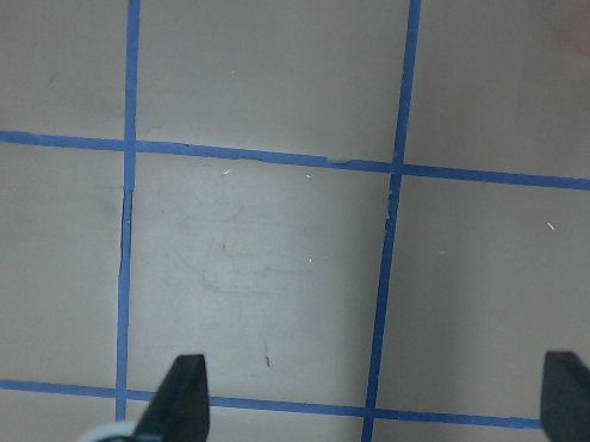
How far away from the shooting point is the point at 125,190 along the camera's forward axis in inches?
20.32

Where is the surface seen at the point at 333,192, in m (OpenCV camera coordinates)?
(0.035, -0.026, 0.507)

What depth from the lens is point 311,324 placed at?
52.7 centimetres

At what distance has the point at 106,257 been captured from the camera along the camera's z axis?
526mm

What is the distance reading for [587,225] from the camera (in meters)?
0.499

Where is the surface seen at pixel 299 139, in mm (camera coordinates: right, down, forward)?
(5, -73, 502)

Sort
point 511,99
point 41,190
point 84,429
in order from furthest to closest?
point 84,429
point 41,190
point 511,99

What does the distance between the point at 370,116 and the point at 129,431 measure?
417 millimetres

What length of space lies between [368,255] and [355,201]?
2.03 inches

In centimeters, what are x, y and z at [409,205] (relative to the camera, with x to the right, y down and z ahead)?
(10.5, -1.4, 50.5)

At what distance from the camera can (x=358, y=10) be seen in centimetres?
48.2

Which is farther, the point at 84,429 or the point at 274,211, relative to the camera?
the point at 84,429

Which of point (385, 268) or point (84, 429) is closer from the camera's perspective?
point (385, 268)

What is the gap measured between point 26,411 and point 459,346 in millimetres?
421

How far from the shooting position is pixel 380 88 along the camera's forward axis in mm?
491

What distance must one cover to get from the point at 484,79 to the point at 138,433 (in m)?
0.456

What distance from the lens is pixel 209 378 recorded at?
539mm

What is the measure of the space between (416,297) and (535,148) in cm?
17.4

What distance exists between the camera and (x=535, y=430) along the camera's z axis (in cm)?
53.2

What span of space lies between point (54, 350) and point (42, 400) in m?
0.053

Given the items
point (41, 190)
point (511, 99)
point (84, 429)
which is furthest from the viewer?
point (84, 429)

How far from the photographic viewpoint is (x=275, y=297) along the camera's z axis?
52.4cm

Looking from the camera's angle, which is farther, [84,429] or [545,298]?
[84,429]
